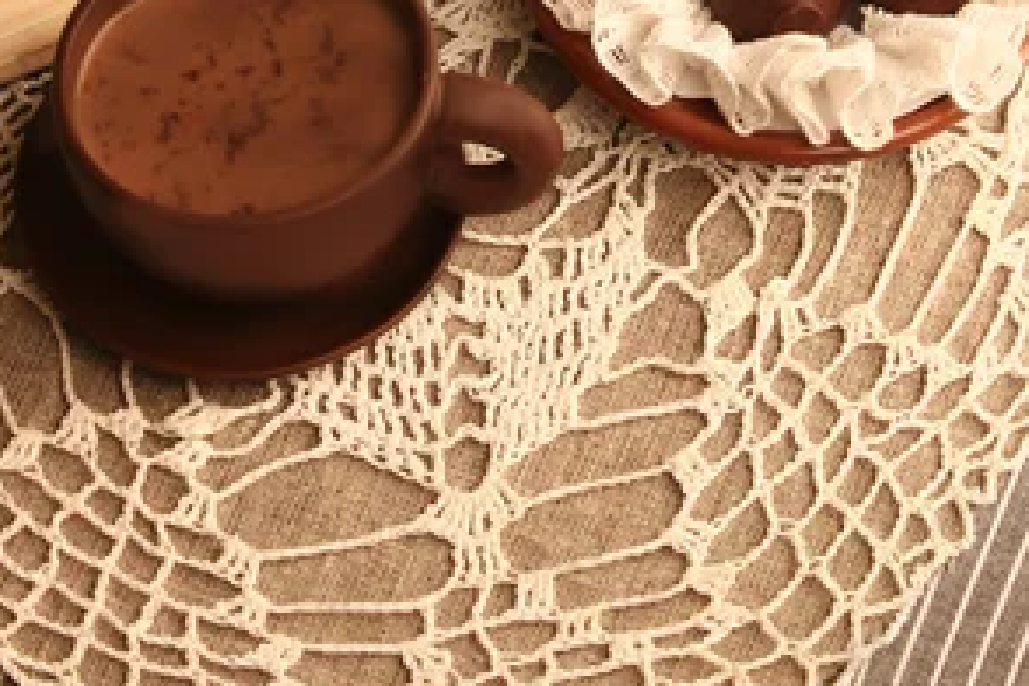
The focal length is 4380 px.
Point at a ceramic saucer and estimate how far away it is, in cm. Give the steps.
Pixel: (194, 316)
Edges: (22, 257), (393, 323)
Apparent size = √((393 − 22)² + (323 − 257)²) = 377 px
Actual size ≈ 9.0 cm
Depth = focal length × actual size / apparent size = 4380 × 9.0 / 377 = 104.6 cm
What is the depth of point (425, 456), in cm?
103.6
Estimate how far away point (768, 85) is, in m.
1.03
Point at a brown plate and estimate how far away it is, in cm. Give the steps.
Pixel: (708, 120)
Edges: (540, 29), (967, 113)
Apparent size = √((967 − 540)² + (113 − 29)²) = 435 px
Actual size ≈ 10.4 cm
Depth = focal length × actual size / apparent size = 4380 × 10.4 / 435 = 104.7 cm
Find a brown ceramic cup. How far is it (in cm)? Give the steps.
Pixel: (274, 113)
Edges: (54, 78), (561, 159)
Apparent size = √((561 − 54)² + (159 − 78)²) = 513 px
Actual size ≈ 11.8 cm
Depth = focal length × actual size / apparent size = 4380 × 11.8 / 513 = 100.7 cm
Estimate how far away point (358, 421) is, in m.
1.04
